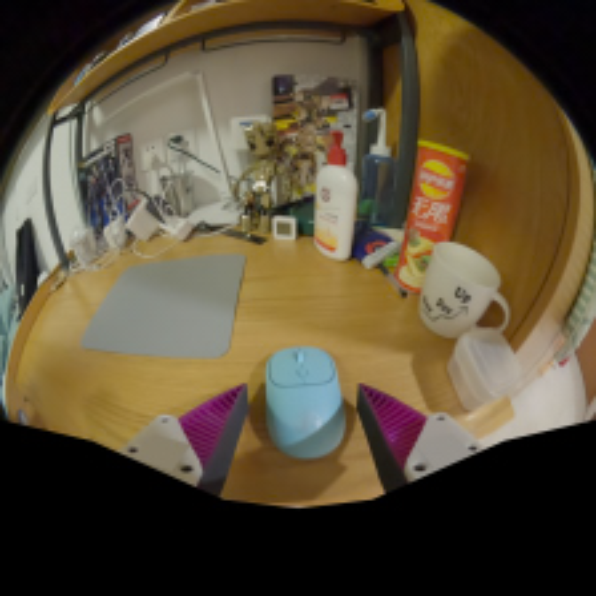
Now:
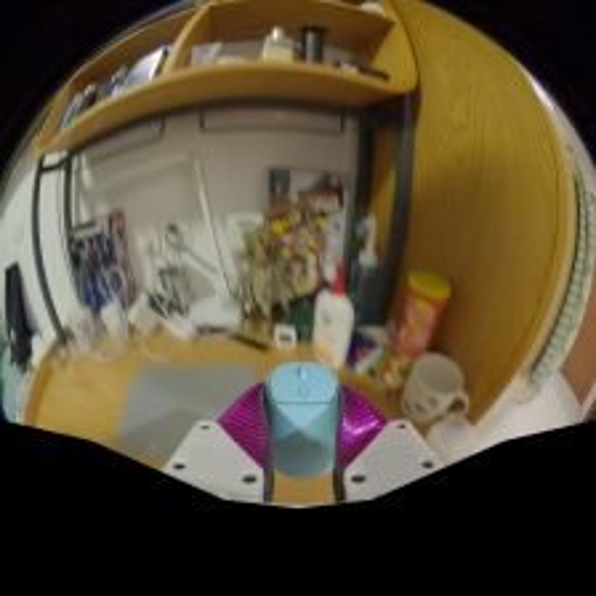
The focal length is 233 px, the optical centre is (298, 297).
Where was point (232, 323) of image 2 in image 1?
[232, 221]
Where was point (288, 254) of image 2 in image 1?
[294, 150]
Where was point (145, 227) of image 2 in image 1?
[151, 144]
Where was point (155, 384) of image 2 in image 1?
[137, 279]
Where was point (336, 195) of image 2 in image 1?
[345, 97]
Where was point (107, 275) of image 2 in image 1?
[111, 189]
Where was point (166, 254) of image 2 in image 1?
[171, 164]
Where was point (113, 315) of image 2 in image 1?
[113, 228]
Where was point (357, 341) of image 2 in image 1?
[367, 234]
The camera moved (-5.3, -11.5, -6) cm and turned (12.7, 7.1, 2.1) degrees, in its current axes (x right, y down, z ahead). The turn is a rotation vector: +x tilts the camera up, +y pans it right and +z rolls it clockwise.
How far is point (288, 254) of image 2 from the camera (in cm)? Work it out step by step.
Match in image 1: (294, 150)
Lens distortion: too large to triangulate
Depth by eye ≈ 56.3 cm
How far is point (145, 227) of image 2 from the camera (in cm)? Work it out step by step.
Match in image 1: (151, 144)
Lens distortion: too large to triangulate
Depth by eye ≈ 50.8 cm
